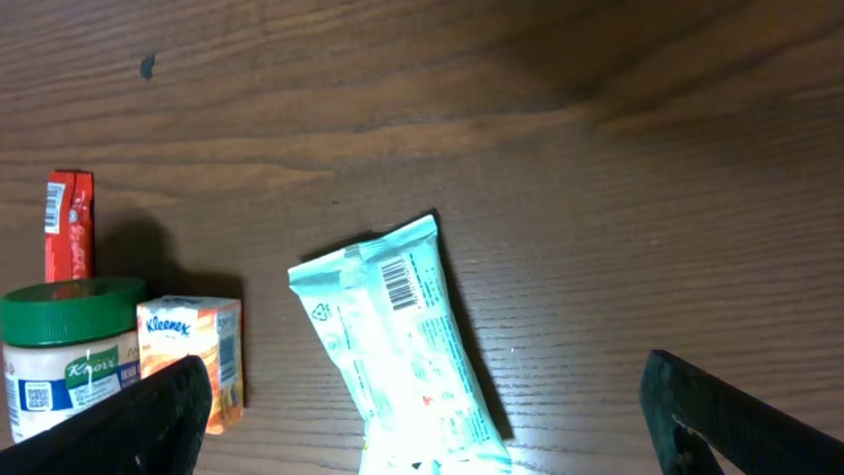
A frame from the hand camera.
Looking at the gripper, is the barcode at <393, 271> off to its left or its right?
The lateral correction needed for the barcode at <393, 271> is to the left.

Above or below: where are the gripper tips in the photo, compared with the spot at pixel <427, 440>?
The gripper tips appear above the spot at pixel <427, 440> in the photo.

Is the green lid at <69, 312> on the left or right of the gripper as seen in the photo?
With the gripper as reference, the green lid at <69, 312> sits to the left.

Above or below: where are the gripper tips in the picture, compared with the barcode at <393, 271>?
In the picture, the gripper tips are below the barcode at <393, 271>.

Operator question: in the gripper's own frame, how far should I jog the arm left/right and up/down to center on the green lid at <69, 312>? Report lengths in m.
The in-plane displacement from the gripper axis to the green lid at <69, 312> amounts to 0.184 meters left and 0.057 meters down.

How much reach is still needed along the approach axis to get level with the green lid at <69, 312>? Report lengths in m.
The approach depth from the fingertips to the green lid at <69, 312> is about 0.112 meters.

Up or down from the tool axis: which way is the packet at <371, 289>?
In the gripper frame, the vertical direction toward the packet at <371, 289> is down.

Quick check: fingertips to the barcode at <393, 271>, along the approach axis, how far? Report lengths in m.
In the pointing direction, the distance still to close between the jaws and the barcode at <393, 271> is 0.116 meters.

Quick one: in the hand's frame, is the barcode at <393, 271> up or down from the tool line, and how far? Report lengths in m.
The up/down move of the end effector in its own frame that lines it up with the barcode at <393, 271> is 0.034 meters down.

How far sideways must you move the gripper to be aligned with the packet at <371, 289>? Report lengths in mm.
In the left-right direction, the packet at <371, 289> is displaced from the claw by 24 millimeters left.

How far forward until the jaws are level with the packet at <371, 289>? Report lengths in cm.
The approach depth from the fingertips to the packet at <371, 289> is about 11.2 centimeters.

